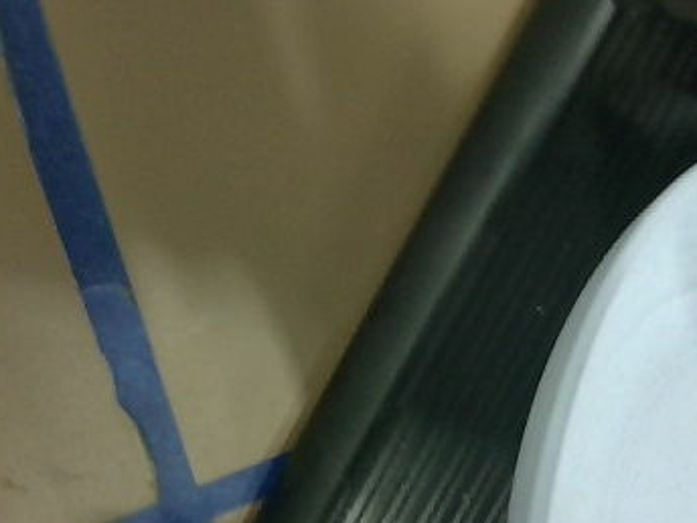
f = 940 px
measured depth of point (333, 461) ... 217 millimeters
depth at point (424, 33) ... 207 millimeters
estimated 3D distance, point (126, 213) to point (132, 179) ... 7 millimeters
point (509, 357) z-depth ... 226 millimeters
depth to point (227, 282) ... 207 millimeters
